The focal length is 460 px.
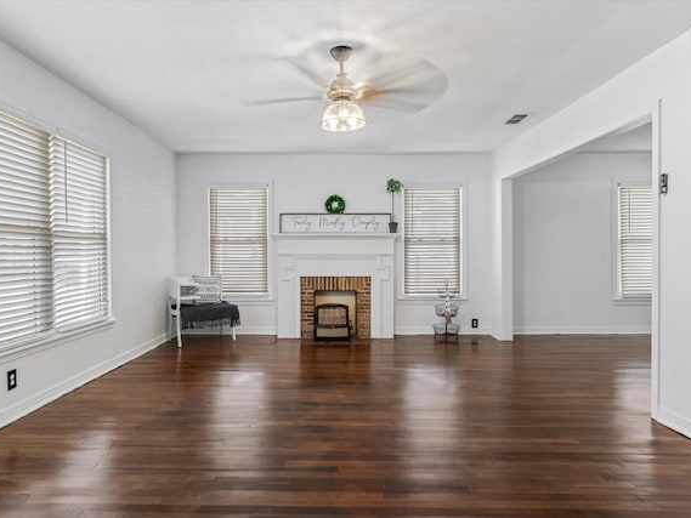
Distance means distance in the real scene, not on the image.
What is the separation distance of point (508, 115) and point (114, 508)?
4.82m

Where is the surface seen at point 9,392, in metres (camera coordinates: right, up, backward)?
(-2.38, -0.94, -3.20)

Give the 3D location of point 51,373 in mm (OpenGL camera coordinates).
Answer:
(-2396, -931, -3703)

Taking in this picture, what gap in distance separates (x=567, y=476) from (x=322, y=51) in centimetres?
308

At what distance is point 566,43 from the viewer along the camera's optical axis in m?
3.23

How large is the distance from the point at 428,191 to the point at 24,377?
541 centimetres

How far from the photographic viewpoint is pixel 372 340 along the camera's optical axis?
6.48 meters

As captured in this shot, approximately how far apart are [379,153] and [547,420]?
4450 millimetres

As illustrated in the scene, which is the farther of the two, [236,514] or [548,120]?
[548,120]

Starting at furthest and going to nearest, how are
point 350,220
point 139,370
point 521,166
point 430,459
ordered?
point 350,220, point 521,166, point 139,370, point 430,459

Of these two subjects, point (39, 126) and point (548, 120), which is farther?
point (548, 120)

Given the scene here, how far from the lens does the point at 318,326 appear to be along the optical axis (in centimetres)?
648

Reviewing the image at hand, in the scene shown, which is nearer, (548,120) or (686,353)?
(686,353)

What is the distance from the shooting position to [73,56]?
3.37m

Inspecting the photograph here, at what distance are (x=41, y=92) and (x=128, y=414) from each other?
2.60 meters

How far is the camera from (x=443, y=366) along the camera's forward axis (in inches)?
192

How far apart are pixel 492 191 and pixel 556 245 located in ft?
4.04

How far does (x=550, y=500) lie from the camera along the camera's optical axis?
2223mm

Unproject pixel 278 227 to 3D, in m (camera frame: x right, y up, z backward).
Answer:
(-0.99, 0.47, -6.81)

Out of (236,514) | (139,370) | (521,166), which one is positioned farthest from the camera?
(521,166)

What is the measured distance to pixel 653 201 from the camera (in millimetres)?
3385

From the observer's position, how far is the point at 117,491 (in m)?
2.26

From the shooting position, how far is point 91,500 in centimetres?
219
